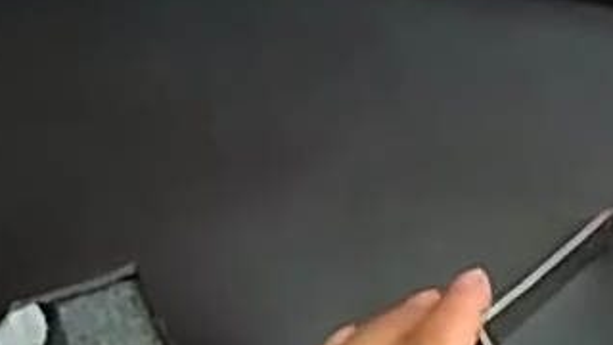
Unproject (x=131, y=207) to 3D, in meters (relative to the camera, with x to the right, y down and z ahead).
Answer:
(-0.060, 0.012, 0.451)

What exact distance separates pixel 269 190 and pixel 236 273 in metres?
0.035

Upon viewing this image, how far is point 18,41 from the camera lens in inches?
19.35

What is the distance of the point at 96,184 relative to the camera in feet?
1.496

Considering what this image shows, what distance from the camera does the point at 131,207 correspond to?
451mm

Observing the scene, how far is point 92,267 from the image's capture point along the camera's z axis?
1.447 ft

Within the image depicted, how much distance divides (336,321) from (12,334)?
0.345 feet

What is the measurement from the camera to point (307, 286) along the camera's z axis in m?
0.438

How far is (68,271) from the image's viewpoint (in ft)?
1.443

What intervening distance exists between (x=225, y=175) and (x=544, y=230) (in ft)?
0.383

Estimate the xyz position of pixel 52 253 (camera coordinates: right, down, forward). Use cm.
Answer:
(-8.5, 2.8, 44.2)

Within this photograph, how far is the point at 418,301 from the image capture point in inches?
16.27

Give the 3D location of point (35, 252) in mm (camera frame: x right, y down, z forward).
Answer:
(-91, 27, 442)

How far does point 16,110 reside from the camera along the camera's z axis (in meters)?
0.475

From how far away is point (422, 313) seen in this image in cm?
40.7

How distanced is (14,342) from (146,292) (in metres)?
0.045

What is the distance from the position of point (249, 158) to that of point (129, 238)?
52 millimetres
